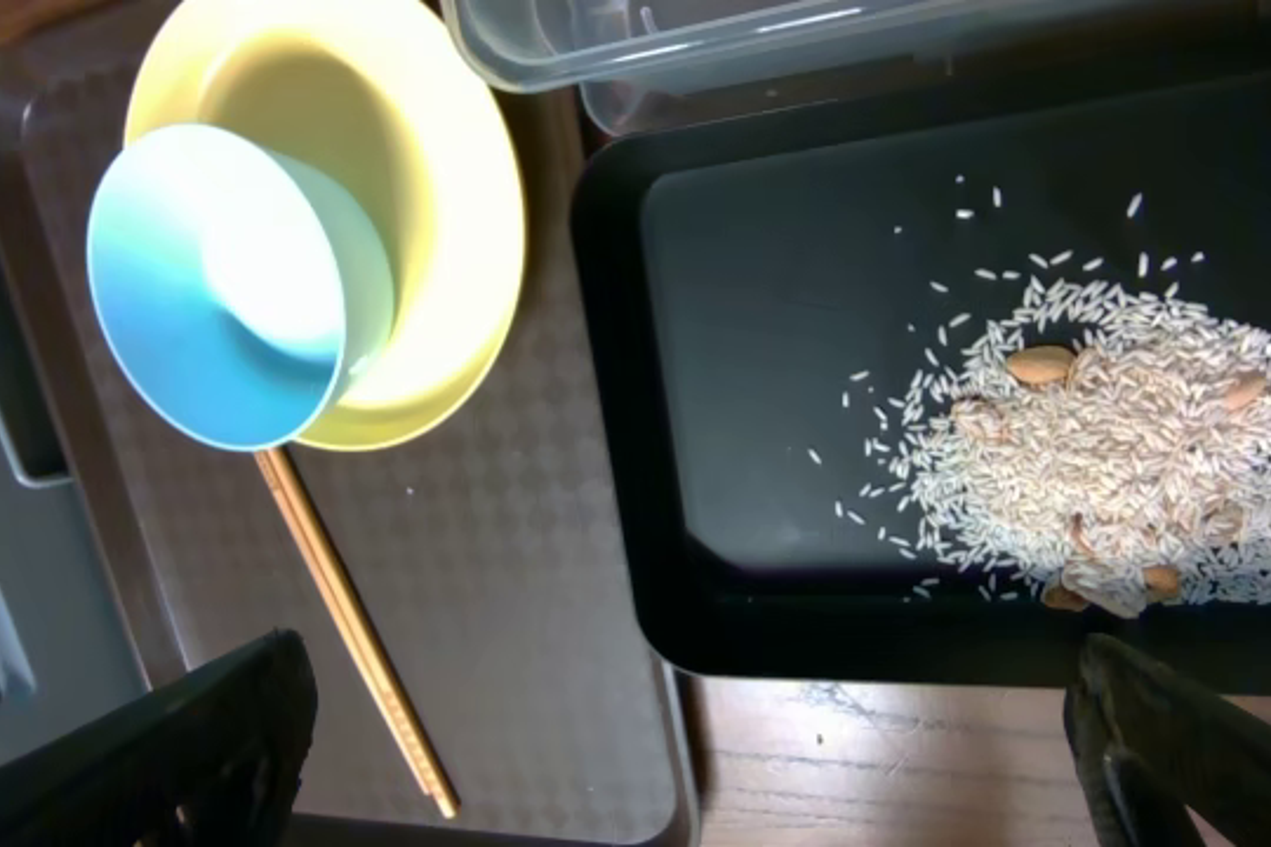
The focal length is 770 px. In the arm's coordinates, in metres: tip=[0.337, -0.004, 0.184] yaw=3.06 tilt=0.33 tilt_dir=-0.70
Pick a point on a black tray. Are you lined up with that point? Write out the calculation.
Black tray: pixel (759, 274)
Spot straight below the gripper: (825, 394)
Offset right in the picture: about -0.026 m
Offset up in the picture: about 0.042 m
Picture right, in the arm's axes = (cos(yaw), sin(yaw)) = (cos(3.06), sin(3.06)) = (-0.997, 0.082)
Picture up, in the arm's axes = (-sin(yaw), cos(yaw)) = (-0.082, -0.997)
Move = offset right * picture right + offset up * picture up = -0.026 * (-0.997, 0.082) + 0.042 * (-0.082, -0.997) = (0.022, -0.044) m
Target = tip + move = (0.337, -0.004) + (0.022, -0.044) = (0.359, -0.048) m
Length of the move = sqrt(0.022^2 + (-0.044)^2) = 0.049 m
Lined up (within 0.02 m)? 0.049 >= 0.02, so no
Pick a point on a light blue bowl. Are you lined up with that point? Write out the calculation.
Light blue bowl: pixel (234, 248)
Spot straight below the gripper: (825, 394)
Offset right in the picture: about -0.255 m
Offset up in the picture: about 0.048 m
Picture right, in the arm's axes = (cos(yaw), sin(yaw)) = (cos(3.06), sin(3.06)) = (-0.997, 0.082)
Picture up, in the arm's axes = (-sin(yaw), cos(yaw)) = (-0.082, -0.997)
Move = offset right * picture right + offset up * picture up = -0.255 * (-0.997, 0.082) + 0.048 * (-0.082, -0.997) = (0.250, -0.069) m
Target = tip + move = (0.337, -0.004) + (0.250, -0.069) = (0.587, -0.073) m
Length of the move = sqrt(0.250^2 + (-0.069)^2) = 0.259 m
Lined up (within 0.02 m)? 0.259 >= 0.02, so no
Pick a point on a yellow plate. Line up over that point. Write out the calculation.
Yellow plate: pixel (335, 78)
Spot straight below the gripper: (825, 394)
Offset right in the picture: about -0.194 m
Offset up in the picture: about 0.114 m
Picture right, in the arm's axes = (cos(yaw), sin(yaw)) = (cos(3.06), sin(3.06)) = (-0.997, 0.082)
Picture up, in the arm's axes = (-sin(yaw), cos(yaw)) = (-0.082, -0.997)
Move = offset right * picture right + offset up * picture up = -0.194 * (-0.997, 0.082) + 0.114 * (-0.082, -0.997) = (0.184, -0.130) m
Target = tip + move = (0.337, -0.004) + (0.184, -0.130) = (0.521, -0.134) m
Length of the move = sqrt(0.184^2 + (-0.130)^2) = 0.225 m
Lined up already (within 0.02 m)? 0.225 >= 0.02, so no
